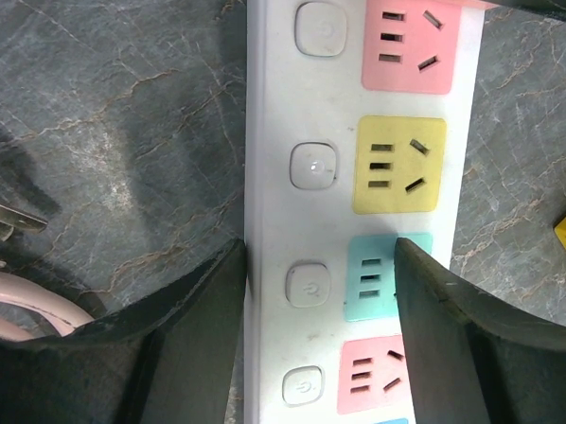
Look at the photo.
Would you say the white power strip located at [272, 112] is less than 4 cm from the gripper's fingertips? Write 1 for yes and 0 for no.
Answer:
0
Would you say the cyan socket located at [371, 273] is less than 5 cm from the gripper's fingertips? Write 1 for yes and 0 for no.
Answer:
1
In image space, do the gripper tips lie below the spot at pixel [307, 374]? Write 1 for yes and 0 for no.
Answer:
0
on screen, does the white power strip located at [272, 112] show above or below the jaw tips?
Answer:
above
